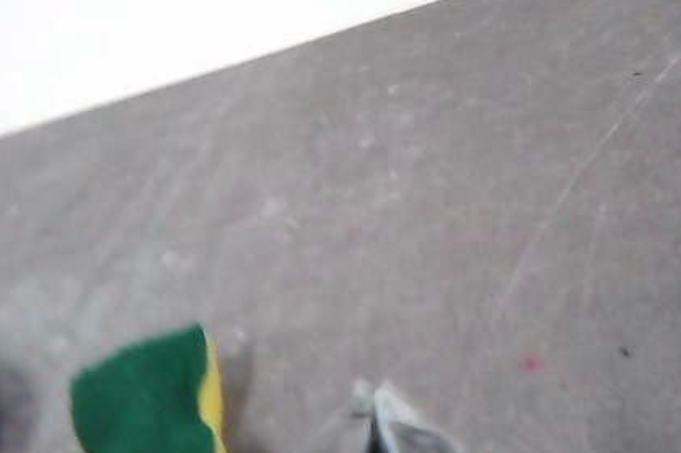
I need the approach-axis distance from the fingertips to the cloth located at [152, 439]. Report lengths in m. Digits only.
0.135

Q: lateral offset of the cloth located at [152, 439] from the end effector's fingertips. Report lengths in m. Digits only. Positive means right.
-0.089

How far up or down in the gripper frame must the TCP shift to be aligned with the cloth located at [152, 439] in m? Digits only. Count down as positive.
0.099

